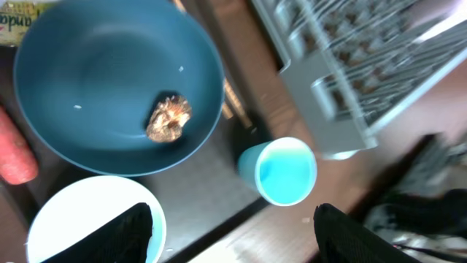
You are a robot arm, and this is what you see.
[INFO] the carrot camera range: 0.227 meters.
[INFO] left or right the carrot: Left.
